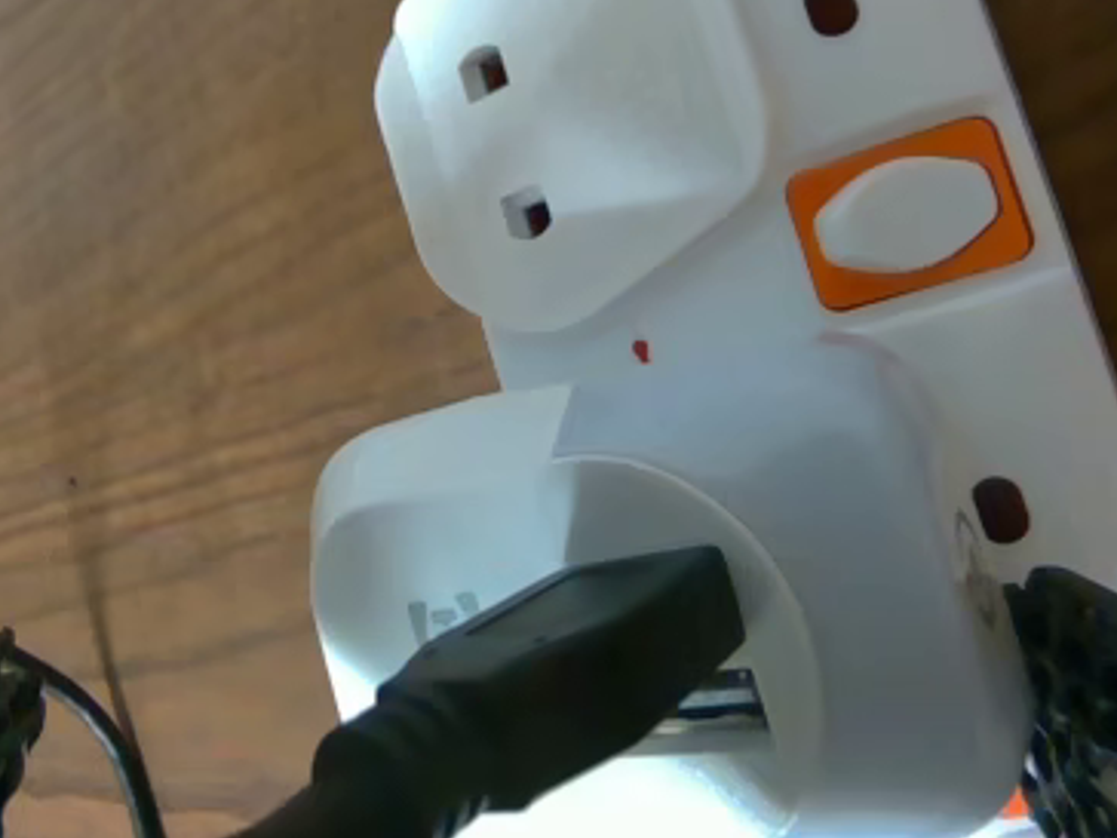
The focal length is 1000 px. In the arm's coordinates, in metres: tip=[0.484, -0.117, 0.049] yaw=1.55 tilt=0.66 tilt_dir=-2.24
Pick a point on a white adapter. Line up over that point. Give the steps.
White adapter: pixel (710, 145)
Going straight down, the gripper lands at: (687, 549)
Offset right in the image ≈ 0.014 m
Offset up in the image ≈ 0.054 m
Image right, in the arm's axes = (cos(yaw), sin(yaw)) = (cos(1.55), sin(1.55)) = (0.021, 1.000)
Image up, in the arm's axes = (-sin(yaw), cos(yaw)) = (-1.000, 0.021)
Move = offset right * image right + offset up * image up = 0.014 * (0.021, 1.000) + 0.054 * (-1.000, 0.021) = (-0.054, 0.015) m
Target = tip + move = (0.484, -0.117) + (-0.054, 0.015) = (0.430, -0.102) m
Distance to move = sqrt((-0.054)^2 + 0.015^2) = 0.056 m
Lined up before moving (within 0.02 m)? 0.056 >= 0.02, so no
